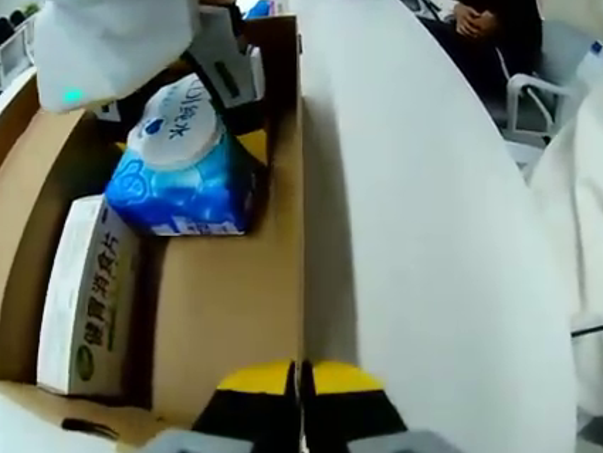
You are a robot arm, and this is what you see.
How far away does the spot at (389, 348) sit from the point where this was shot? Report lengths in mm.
About 166 millimetres from the camera.
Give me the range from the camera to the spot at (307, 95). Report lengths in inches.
The depth is 11.3 inches.
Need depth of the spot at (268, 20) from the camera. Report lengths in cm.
The camera is 20.7 centimetres from the spot at (268, 20).
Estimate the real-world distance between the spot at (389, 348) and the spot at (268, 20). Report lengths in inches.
Roughly 10.3 inches in a straight line.
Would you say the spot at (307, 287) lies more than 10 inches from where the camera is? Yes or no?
no
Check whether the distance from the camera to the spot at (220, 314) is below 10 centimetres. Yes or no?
no
